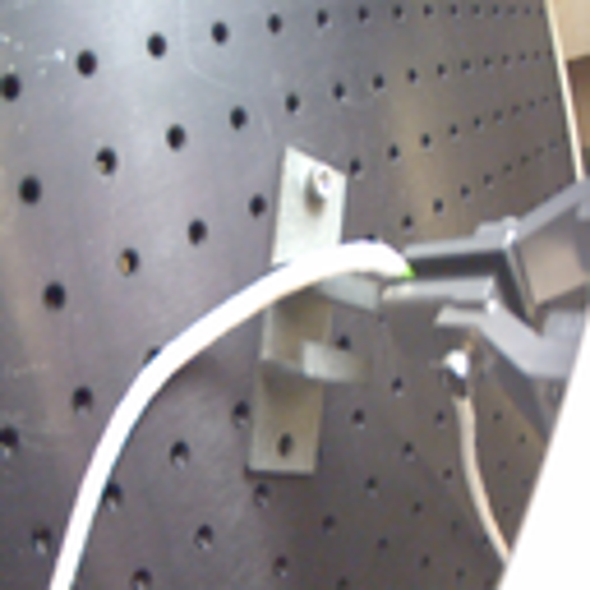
[request] What's the depth of the fixture @ (301, 311) in this frame? Not visible? Then just say 'n/a'.
[reply] 17.1 cm.
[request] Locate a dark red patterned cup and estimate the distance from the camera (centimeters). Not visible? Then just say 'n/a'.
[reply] n/a
[request] distance camera the surface at (389, 25)
[reply] 20.6 cm.
